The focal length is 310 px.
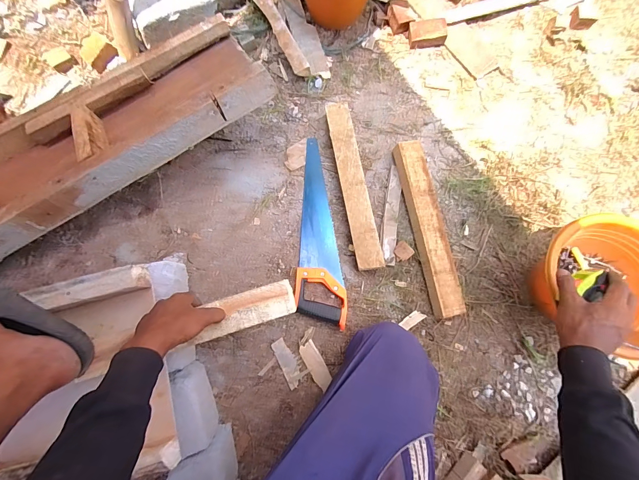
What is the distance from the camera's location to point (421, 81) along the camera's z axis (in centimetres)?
87.4

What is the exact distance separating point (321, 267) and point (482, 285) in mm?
377

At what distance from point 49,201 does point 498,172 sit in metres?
0.97

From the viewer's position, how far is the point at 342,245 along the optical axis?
2.435ft

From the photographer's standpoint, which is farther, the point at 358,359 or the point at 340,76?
the point at 340,76

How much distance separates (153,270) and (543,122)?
39.60 inches

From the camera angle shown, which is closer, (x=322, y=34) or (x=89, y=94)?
(x=89, y=94)

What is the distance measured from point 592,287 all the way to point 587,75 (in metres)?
0.72

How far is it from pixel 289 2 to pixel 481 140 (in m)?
0.67

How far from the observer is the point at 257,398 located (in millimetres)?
658

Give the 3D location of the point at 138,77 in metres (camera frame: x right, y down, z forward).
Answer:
(-0.417, -0.375, 0.726)

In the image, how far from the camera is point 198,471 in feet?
1.78

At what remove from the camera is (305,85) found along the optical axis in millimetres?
868

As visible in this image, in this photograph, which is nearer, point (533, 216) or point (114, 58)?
point (533, 216)

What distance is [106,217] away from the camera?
0.70 m

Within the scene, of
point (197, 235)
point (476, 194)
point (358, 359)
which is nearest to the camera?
point (358, 359)

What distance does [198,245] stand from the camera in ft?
2.29

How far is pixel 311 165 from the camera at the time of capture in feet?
2.60

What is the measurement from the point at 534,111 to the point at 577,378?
729 mm

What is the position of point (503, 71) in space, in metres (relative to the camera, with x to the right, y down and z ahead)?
(0.517, -0.471, 0.881)

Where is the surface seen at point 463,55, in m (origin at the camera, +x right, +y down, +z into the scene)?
(0.401, -0.513, 0.875)

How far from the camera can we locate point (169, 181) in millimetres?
733

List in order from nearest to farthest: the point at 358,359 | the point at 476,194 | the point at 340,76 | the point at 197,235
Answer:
1. the point at 358,359
2. the point at 197,235
3. the point at 476,194
4. the point at 340,76
